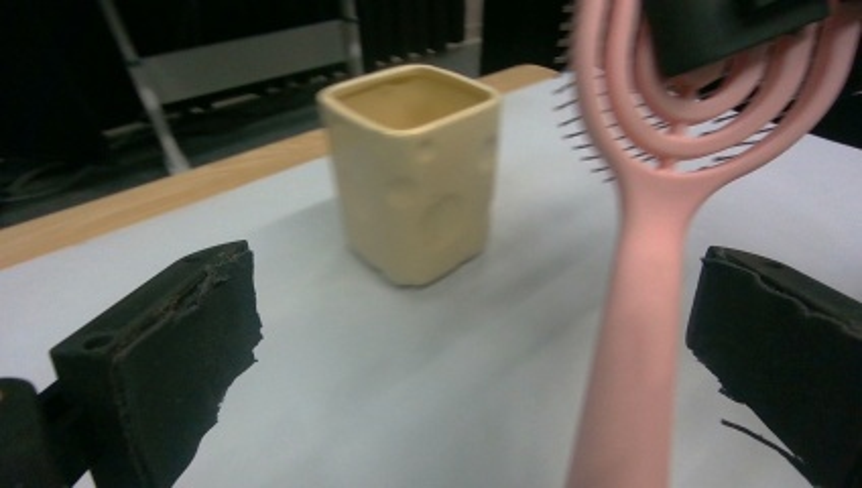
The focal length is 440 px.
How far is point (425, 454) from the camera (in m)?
0.205
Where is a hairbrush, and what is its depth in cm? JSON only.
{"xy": [663, 129], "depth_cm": 13.1}
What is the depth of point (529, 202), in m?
0.357
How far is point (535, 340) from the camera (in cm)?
25.4
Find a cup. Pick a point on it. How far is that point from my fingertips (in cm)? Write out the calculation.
Where the fingertips would meet: pixel (468, 273), depth ≈ 11.4 cm
Cup: pixel (411, 116), depth ≈ 29.8 cm
Ahead = object depth − fingertip depth = 29.8 − 11.4 = 18.4 cm
Right of the fingertips ≈ -2.3 cm
Down from the fingertips ≈ -9.4 cm
Distance = √(ahead² + right² + down²) = √(18.4² + (-2.3)² + (-9.4)²) = 20.8 cm
